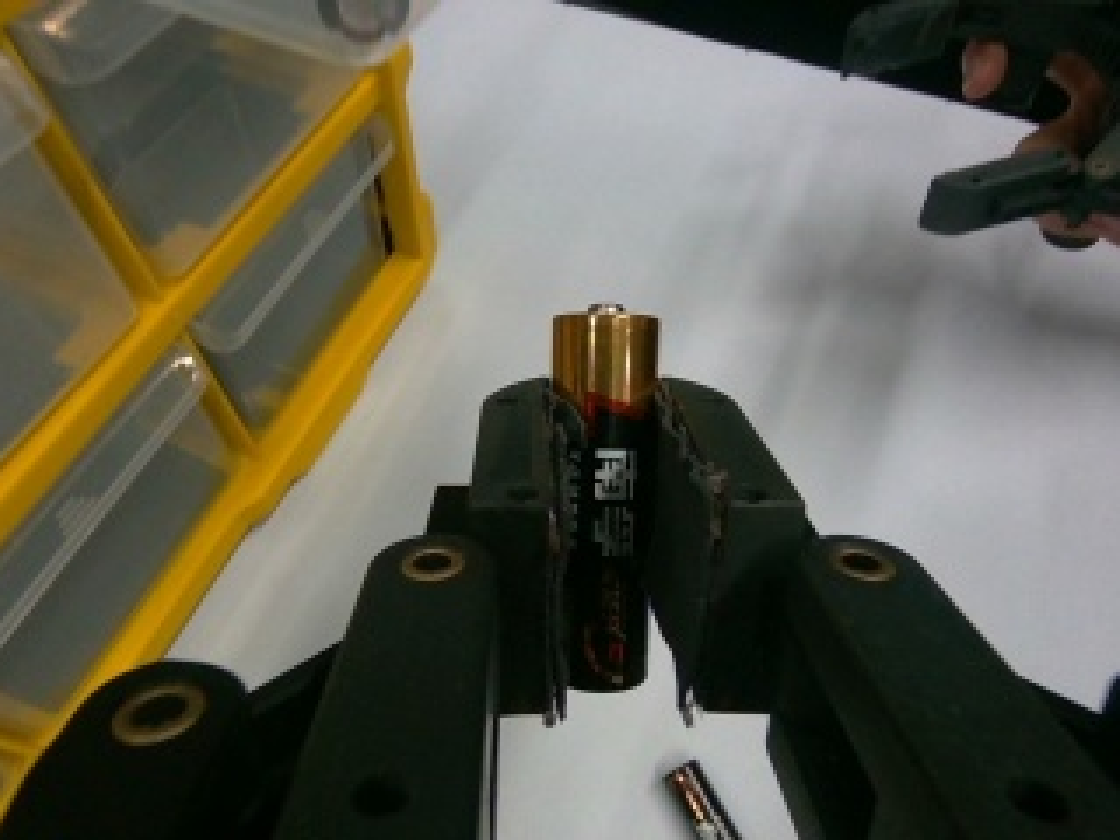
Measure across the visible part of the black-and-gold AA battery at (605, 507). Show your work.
Physical size ≈ 4.6 cm
Edge pixels: (605, 306), (605, 691)
Apparent size = 691 − 306 = 385 px
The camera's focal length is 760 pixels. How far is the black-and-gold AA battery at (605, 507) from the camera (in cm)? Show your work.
Depth = focal length × physical size ÷ apparent size = 760 × 4.6 ÷ 385 = 9.1 cm
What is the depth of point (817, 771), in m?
0.07
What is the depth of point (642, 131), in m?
0.44
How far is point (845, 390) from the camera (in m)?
0.35
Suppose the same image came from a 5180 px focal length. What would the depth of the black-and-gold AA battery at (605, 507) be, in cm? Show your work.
Depth = focal length × physical size ÷ apparent size = 5180 × 4.6 ÷ 385 = 61.9 cm
